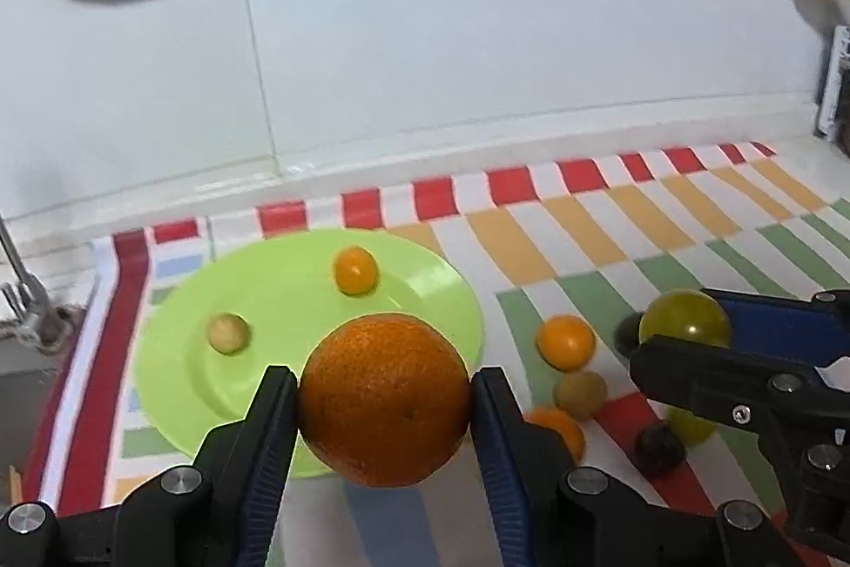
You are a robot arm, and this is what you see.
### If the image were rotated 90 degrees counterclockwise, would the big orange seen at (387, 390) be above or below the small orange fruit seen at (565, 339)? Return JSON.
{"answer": "below"}

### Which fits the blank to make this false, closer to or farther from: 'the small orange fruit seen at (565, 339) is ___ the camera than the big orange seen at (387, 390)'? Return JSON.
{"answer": "closer to"}

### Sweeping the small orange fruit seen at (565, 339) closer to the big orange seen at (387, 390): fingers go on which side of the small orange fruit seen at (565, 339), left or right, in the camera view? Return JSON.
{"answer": "right"}

